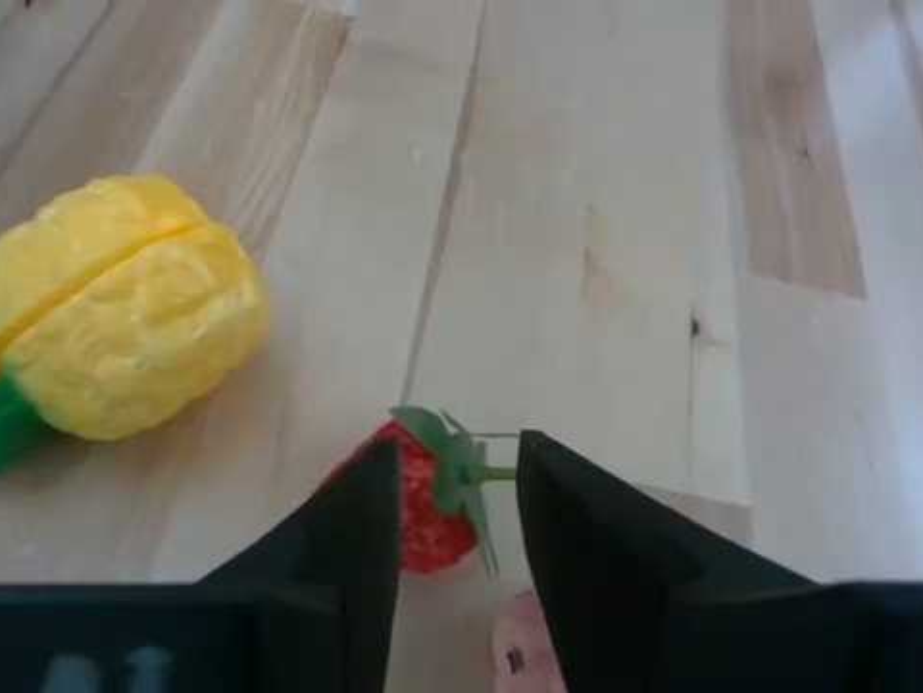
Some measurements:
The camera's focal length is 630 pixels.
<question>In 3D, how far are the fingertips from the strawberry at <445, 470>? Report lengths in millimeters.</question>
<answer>3 mm</answer>
